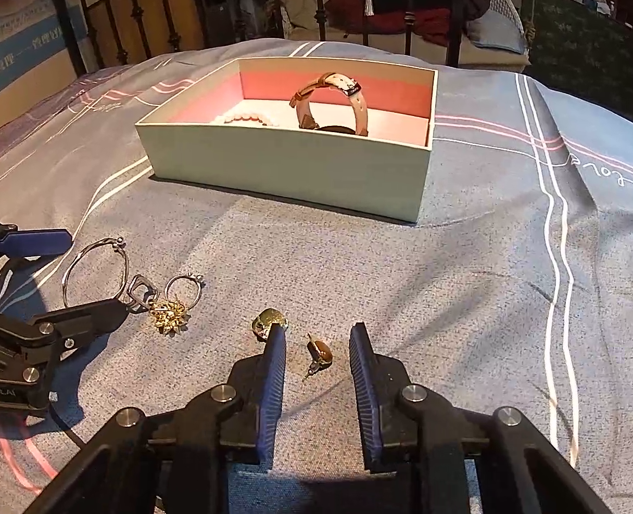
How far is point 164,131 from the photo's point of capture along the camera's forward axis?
184mm

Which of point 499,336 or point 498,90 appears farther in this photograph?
point 498,90

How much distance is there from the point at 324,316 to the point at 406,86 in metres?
0.220

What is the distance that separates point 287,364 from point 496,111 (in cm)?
30.9

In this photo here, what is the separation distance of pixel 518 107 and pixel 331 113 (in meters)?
0.208

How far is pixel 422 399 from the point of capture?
0.071 metres

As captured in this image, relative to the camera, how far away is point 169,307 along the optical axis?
14.0 centimetres

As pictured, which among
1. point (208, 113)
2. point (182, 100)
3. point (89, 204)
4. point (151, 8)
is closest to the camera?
point (89, 204)

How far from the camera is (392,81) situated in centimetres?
24.6

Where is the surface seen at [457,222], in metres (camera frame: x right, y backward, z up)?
(0.079, -0.166, 0.019)

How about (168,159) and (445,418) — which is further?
(168,159)

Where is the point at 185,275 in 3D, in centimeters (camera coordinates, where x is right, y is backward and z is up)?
(-6.7, -15.3, -1.0)

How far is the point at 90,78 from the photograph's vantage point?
581 mm

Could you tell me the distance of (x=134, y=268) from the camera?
15.7 cm

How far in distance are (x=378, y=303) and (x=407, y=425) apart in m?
0.073

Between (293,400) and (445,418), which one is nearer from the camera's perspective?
(445,418)

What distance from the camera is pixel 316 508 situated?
0.081 m

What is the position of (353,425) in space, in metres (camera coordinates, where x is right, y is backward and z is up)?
(0.013, -0.097, -0.057)

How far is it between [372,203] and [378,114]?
13.7 cm

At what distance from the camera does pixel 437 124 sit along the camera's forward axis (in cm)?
25.1

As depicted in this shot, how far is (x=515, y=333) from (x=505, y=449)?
0.252 feet

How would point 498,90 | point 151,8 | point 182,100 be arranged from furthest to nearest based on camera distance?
1. point 151,8
2. point 498,90
3. point 182,100

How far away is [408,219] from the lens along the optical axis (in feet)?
0.568
